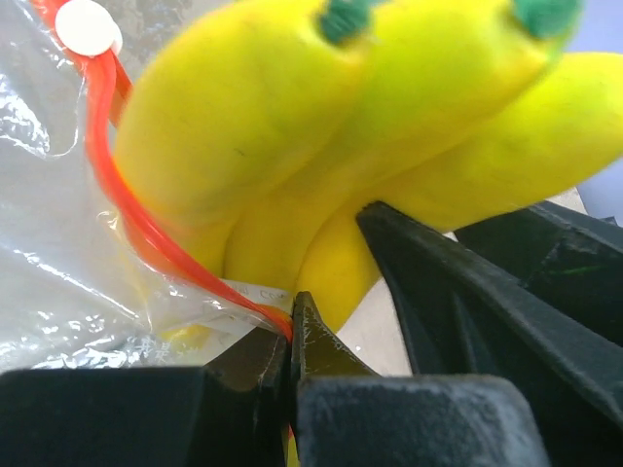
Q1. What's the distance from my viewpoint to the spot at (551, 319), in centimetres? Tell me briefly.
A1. I'd say 8.7 cm.

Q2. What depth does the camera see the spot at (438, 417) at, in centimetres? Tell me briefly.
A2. That's 3.0 cm.

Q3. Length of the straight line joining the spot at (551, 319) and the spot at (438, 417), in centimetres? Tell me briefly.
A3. They're about 7.3 cm apart.

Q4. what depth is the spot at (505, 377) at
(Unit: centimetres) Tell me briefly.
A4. 9.2 cm from the camera.

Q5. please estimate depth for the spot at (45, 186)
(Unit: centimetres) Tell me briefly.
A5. It's roughly 31.5 cm from the lens.

